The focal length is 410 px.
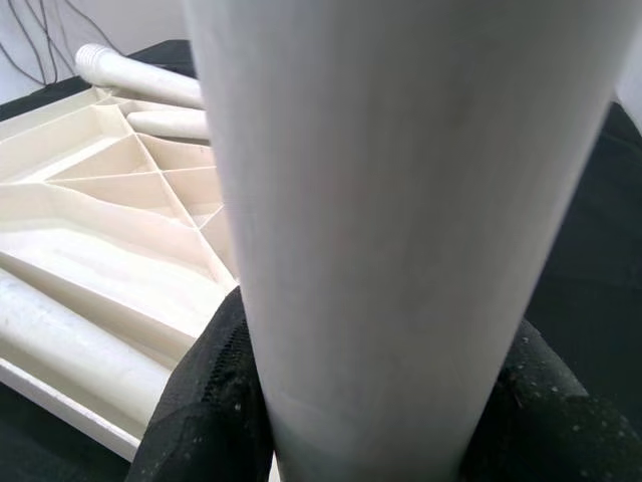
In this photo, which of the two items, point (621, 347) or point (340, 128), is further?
point (621, 347)

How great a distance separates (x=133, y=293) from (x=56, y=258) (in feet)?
0.254

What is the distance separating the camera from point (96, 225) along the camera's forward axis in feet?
1.004

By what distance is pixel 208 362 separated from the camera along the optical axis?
6.3 cm

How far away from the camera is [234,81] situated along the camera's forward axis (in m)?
0.046

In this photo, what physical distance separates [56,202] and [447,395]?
35.1cm

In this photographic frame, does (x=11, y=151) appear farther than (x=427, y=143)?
Yes

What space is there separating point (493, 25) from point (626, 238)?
0.990ft

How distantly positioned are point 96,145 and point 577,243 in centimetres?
45.9

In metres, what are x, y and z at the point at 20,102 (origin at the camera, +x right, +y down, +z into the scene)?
(-0.408, -0.178, 0.544)

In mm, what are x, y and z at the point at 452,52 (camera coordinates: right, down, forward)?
(12, -18, 39)

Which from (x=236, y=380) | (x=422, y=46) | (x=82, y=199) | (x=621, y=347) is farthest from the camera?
(x=82, y=199)

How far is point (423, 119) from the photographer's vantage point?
0.042m

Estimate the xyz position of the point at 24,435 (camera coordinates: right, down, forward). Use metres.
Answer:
(-0.153, 0.103, 0.208)

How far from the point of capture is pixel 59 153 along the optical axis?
41.8cm

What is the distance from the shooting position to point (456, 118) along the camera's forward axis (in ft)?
0.138

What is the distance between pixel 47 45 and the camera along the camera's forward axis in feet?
2.341

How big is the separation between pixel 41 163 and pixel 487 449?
0.471 meters

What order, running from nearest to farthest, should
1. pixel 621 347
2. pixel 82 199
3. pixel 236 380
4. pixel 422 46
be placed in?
pixel 422 46
pixel 236 380
pixel 621 347
pixel 82 199

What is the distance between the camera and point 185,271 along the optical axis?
0.268 m

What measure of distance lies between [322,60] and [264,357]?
0.129 ft

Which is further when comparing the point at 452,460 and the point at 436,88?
the point at 452,460

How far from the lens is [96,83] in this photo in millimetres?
477
